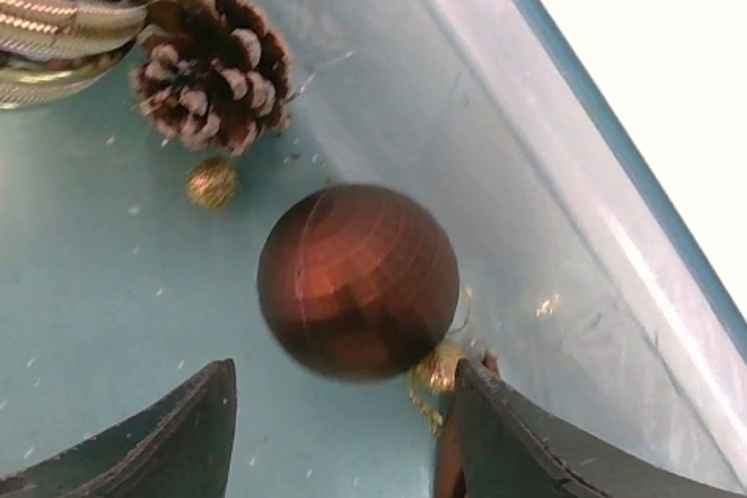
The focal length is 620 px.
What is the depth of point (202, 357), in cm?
17.7
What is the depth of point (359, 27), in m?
0.167
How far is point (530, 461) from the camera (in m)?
0.087
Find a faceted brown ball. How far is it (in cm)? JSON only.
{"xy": [357, 270], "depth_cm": 13.3}
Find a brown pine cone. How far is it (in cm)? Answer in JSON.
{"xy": [209, 87], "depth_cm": 14.0}
